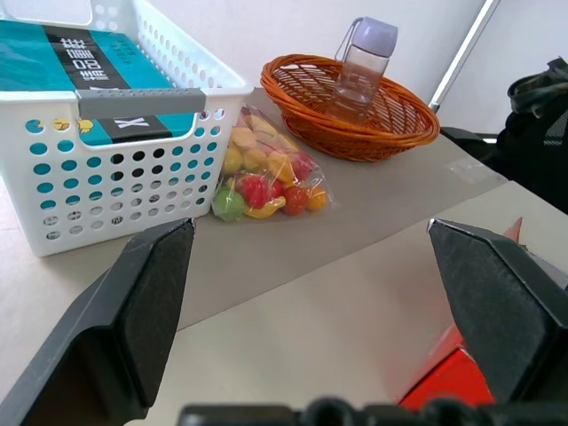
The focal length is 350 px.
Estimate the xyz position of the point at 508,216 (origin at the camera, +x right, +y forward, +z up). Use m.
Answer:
(0.303, 0.473, -0.004)

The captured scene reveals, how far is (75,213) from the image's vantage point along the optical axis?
223 mm

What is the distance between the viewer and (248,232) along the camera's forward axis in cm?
31.0

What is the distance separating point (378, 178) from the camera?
0.450 meters

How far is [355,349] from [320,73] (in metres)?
0.443

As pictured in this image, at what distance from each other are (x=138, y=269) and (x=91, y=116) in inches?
5.50

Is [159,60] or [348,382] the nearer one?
[348,382]

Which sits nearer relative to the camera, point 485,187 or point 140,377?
point 140,377

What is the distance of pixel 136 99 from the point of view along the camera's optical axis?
18.4 cm

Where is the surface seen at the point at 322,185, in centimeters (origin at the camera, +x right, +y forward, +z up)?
(3.8, 35.4, 2.8)

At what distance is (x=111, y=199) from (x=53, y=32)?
203 mm

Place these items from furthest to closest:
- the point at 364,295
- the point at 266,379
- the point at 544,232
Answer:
1. the point at 544,232
2. the point at 364,295
3. the point at 266,379

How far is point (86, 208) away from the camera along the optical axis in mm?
224

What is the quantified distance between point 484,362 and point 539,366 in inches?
0.61

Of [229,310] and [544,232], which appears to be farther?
[544,232]

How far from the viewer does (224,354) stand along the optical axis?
0.221 meters

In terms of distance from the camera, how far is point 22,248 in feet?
0.784

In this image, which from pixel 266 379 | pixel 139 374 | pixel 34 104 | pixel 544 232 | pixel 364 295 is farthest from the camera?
pixel 544 232

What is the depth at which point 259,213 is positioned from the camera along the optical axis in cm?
31.7

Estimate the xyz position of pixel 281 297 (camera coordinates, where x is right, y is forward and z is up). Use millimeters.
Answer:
(-2, 267, -64)

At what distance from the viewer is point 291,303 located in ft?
0.873

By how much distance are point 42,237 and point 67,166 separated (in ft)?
0.185

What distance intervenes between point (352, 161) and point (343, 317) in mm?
254
